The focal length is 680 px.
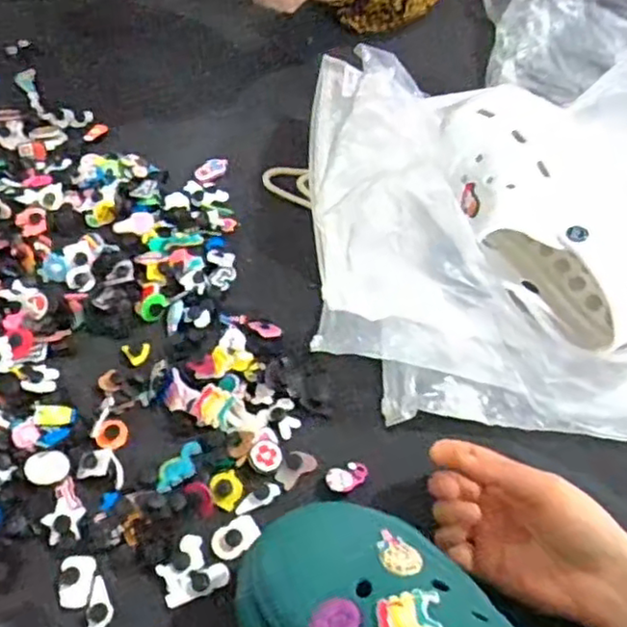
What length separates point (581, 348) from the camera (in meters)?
0.520

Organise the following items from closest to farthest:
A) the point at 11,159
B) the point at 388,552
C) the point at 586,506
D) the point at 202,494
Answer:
the point at 388,552, the point at 586,506, the point at 202,494, the point at 11,159

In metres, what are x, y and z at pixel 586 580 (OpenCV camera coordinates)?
(0.157, 0.153, 0.407)

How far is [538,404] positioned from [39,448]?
1.158ft

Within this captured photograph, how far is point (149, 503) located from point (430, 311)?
237 mm

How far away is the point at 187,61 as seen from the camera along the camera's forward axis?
802mm

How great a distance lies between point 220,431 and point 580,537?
0.796ft

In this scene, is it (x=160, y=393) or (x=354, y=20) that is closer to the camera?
(x=160, y=393)

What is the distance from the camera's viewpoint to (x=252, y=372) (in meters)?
0.518

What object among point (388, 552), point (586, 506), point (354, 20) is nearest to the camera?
point (388, 552)

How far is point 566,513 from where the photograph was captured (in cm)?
41.4

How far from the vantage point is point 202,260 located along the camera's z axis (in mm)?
582

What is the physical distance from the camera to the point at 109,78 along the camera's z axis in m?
0.808

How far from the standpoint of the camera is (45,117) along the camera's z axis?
2.283ft

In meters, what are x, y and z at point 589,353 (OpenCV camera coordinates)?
(0.207, 0.030, 0.520)

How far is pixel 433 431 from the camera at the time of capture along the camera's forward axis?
499 millimetres

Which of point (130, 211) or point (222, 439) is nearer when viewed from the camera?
point (222, 439)

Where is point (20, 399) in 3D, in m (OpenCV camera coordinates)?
(-0.217, 0.063, 0.499)

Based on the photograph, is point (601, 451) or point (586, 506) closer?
point (586, 506)

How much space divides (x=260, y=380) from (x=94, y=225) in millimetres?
224

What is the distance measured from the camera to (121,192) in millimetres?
619

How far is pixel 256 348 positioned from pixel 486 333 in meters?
0.174

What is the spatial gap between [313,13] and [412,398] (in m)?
0.483
